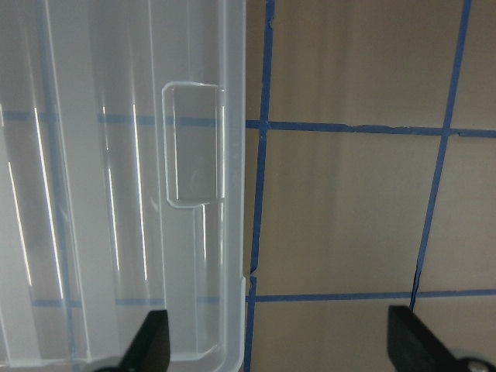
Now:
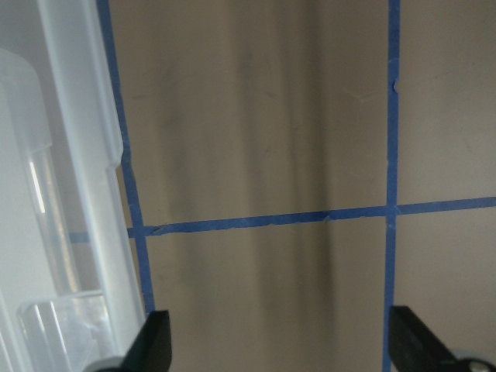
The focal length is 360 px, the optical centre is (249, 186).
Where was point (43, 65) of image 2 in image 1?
out of view
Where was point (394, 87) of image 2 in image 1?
[269, 23]
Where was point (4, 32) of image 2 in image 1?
out of view
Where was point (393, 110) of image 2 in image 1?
[267, 42]
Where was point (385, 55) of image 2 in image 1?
out of view
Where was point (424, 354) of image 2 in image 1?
on the gripper
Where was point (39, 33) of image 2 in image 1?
out of view
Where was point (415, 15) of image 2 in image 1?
out of view
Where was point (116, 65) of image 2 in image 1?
out of view
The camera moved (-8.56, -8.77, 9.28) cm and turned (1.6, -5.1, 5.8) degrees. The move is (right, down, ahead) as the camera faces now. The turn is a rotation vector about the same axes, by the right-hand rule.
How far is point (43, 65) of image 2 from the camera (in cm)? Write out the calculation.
In image 1: out of view, so can't triangulate
Estimated depth ≈ 29.2 cm
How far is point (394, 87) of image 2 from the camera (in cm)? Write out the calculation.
In image 1: (269, 23)
Lens distortion: small
With the camera's turn undone = (269, 23) rotated by (-1.6, 5.1, -5.8) degrees = (285, 31)
Parallax in x = 285 − 394 = -109 px
Pixels from centre = 285 − 249 = 36 px
Depth = (focal length × move right − pixels from centre × move ahead) / parallax = (360 × (-8.56) − 36 × 9.28) / (-109) = (-3081.6 − 334.08) / (-109) = -3415.68 / (-109) = 31.3 cm
